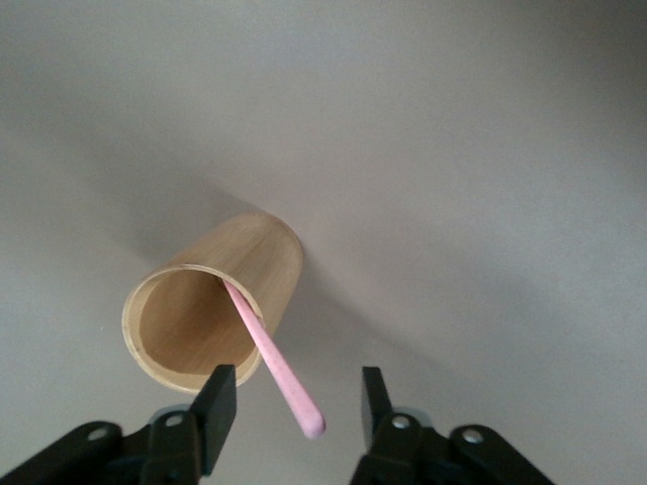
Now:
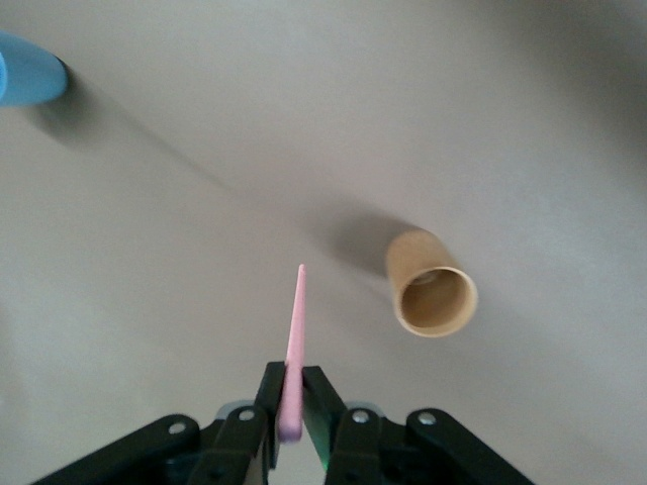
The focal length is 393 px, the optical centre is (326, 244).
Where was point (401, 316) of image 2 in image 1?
[140, 356]
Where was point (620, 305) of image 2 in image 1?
[585, 343]
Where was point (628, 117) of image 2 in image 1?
[586, 17]
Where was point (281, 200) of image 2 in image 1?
[46, 162]
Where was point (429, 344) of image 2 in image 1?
hidden
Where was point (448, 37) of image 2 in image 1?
out of view
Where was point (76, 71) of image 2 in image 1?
out of view
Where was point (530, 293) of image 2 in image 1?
[438, 318]
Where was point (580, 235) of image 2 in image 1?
[514, 226]
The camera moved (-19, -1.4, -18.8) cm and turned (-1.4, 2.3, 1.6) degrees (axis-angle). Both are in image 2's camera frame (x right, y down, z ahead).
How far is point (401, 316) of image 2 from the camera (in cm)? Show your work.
In image 1: (140, 356)
Lens distortion: small
With the camera's turn undone = (140, 356) rotated by (1.4, -2.3, -1.6) degrees = (125, 353)
Parallax in x = 125 − 401 = -276 px
Pixels from centre = 125 − 326 = -201 px
Depth = (focal length × move right − pixels from centre × move ahead) ÷ parallax = (393 × (-19) − (-201) × (-18.8)) ÷ (-276) = (-7467 − 3778.8) ÷ (-276) = -11245.8 ÷ (-276) = 40.7 cm
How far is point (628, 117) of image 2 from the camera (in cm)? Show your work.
In image 1: (586, 17)
Lens distortion: small
With the camera's turn undone = (586, 17) rotated by (1.4, -2.3, -1.6) degrees = (561, 3)
Parallax in y = 3 − 117 = -114 px
Pixels from centre = 3 − 244 = -241 px
Depth = (focal length × move down − pixels from centre × move ahead) ÷ parallax = (393 × (-1.4) − (-241) × (-18.8)) ÷ (-114) = (-550.2 − 4530.8) ÷ (-114) = -5081 ÷ (-114) = 44.6 cm
